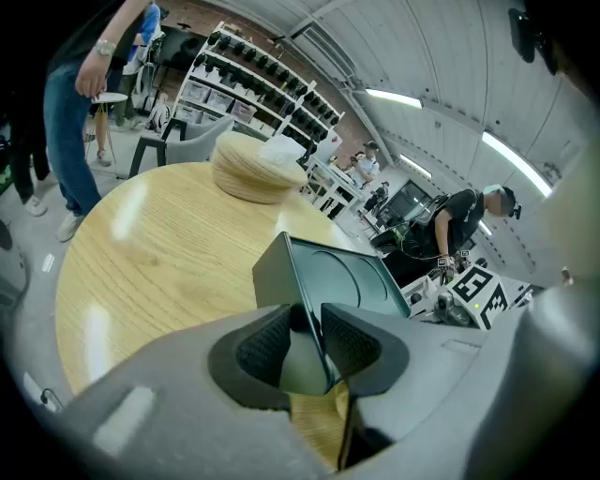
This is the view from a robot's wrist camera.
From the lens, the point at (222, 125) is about 0.538 m away.
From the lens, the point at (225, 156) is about 0.212 m away.
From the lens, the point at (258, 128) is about 2.444 m away.
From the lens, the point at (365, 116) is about 3.164 m away.
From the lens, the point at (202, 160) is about 0.605 m away.
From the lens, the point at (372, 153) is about 1.952 m away.
